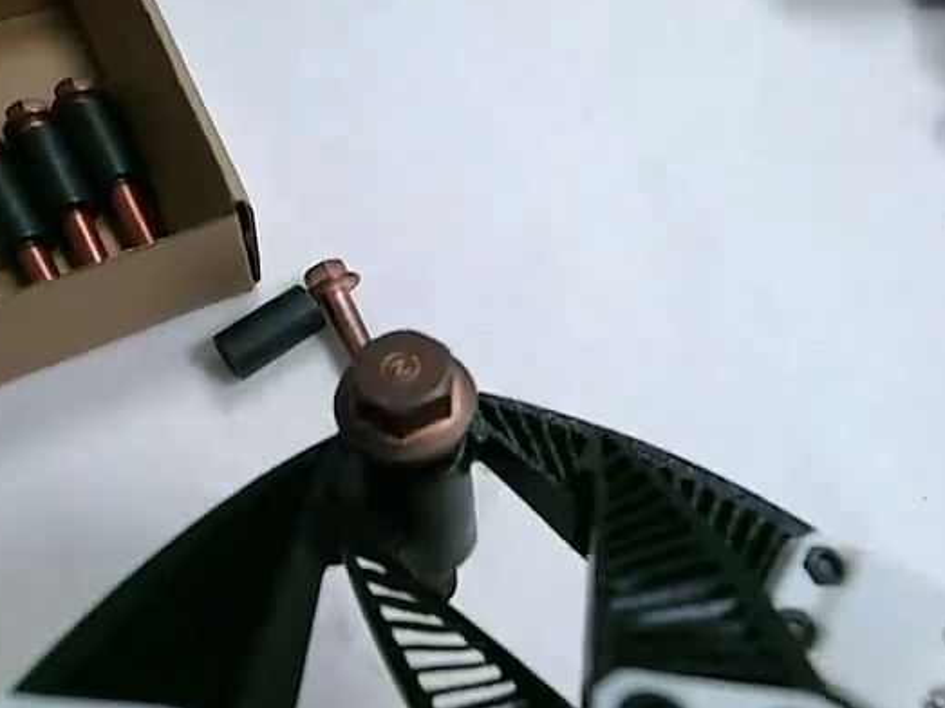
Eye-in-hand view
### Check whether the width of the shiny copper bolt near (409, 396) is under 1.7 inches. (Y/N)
Y

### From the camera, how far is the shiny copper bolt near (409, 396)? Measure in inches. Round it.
5 inches.

